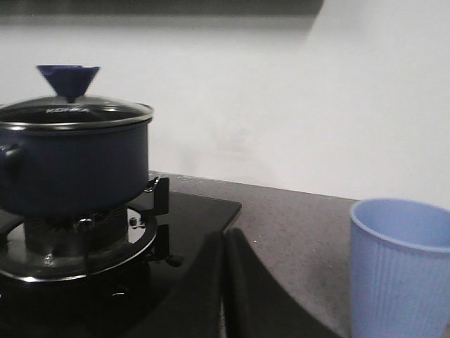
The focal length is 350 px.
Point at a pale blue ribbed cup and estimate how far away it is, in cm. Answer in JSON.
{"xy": [394, 230], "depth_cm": 28.2}
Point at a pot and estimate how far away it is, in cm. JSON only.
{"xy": [74, 148], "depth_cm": 30.7}
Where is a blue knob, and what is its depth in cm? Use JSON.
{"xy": [69, 80], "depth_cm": 34.4}
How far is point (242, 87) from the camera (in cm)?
56.2
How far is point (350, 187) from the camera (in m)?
0.554
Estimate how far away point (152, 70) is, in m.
0.598
